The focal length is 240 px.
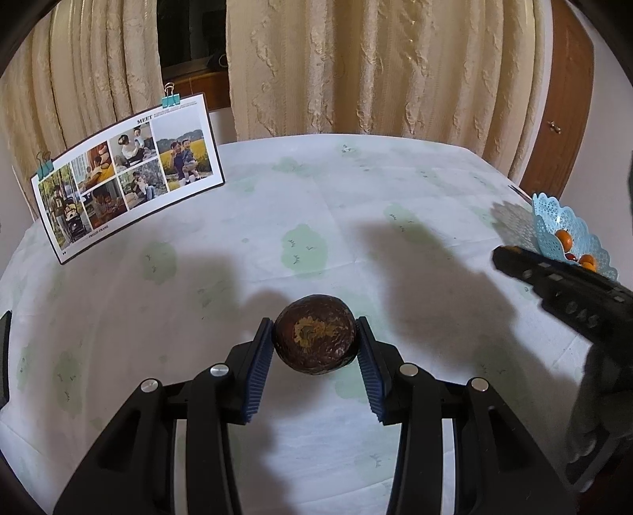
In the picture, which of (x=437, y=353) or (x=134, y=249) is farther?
(x=134, y=249)

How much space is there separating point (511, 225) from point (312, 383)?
35.7 centimetres

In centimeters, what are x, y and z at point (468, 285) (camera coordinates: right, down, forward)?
(15.0, 2.3, 20.3)

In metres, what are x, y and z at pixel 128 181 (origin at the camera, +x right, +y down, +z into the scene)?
(-0.247, -0.107, 0.242)

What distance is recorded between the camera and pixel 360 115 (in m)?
0.552

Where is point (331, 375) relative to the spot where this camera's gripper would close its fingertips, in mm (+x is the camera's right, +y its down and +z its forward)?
(12, 41, 19)

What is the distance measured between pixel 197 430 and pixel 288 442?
3.85 inches

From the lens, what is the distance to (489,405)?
1.95 inches

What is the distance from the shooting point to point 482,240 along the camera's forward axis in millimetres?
250

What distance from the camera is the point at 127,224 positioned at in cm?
26.1

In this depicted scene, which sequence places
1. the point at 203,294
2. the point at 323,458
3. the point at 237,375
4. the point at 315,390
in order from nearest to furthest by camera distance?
the point at 237,375 → the point at 323,458 → the point at 315,390 → the point at 203,294

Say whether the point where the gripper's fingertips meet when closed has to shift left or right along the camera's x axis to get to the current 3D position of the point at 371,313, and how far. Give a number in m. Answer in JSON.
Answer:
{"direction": "right", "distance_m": 0.045}

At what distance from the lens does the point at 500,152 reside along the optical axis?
0.700 meters

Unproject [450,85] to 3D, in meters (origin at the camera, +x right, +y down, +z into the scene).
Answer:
(0.458, -0.592, 0.562)

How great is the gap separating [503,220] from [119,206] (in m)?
0.555

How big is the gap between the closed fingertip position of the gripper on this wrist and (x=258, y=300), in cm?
7.5

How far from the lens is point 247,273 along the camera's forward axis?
21.0cm

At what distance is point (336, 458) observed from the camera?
0.360 feet

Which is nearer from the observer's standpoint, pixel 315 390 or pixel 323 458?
pixel 323 458

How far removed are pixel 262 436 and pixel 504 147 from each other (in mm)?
1138

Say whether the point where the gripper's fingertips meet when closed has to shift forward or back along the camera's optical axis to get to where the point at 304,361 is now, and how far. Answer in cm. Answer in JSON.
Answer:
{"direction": "back", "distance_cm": 3.0}

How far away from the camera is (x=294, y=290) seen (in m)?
0.199

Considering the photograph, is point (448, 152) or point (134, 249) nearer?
point (134, 249)

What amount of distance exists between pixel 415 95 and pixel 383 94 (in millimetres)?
104

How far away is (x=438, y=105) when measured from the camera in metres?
0.637

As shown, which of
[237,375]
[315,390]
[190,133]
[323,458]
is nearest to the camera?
[237,375]

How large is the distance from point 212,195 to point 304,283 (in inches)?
7.70
